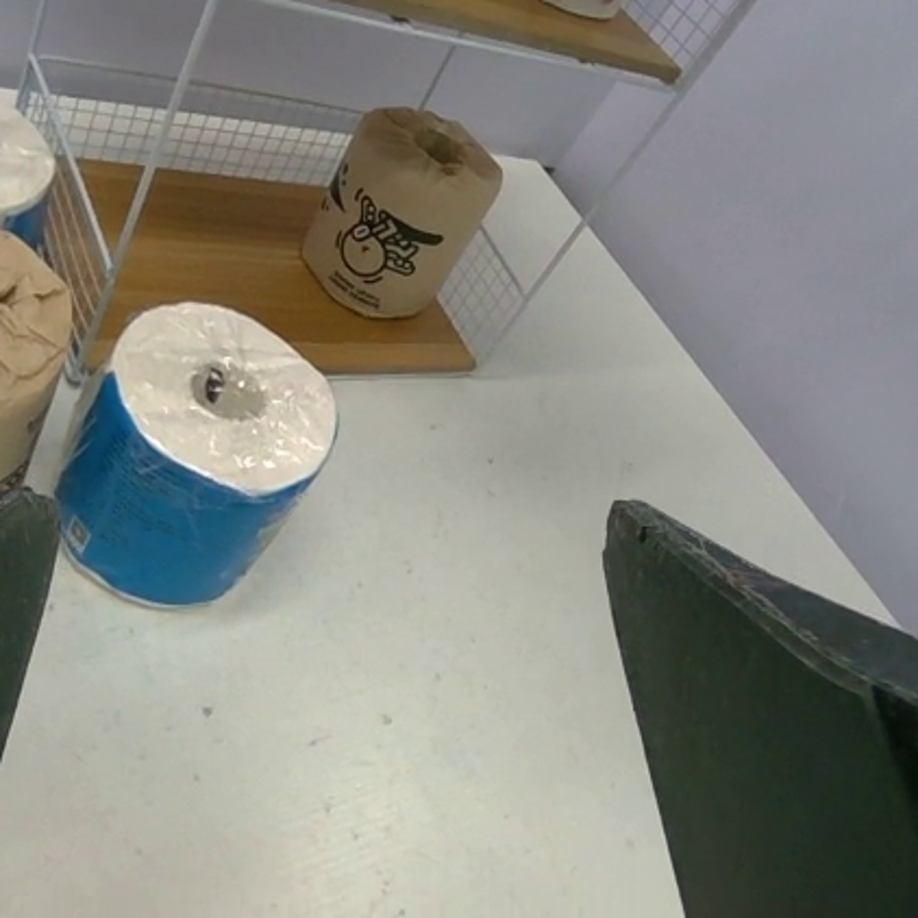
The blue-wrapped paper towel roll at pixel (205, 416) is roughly 10.3 centimetres across.
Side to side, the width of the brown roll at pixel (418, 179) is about 9.7 centimetres.
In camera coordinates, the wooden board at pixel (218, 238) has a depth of 65.1 centimetres.
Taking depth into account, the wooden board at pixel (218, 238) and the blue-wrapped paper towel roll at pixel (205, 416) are 27.2 centimetres apart.
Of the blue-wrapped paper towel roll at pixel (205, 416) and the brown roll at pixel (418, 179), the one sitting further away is the brown roll.
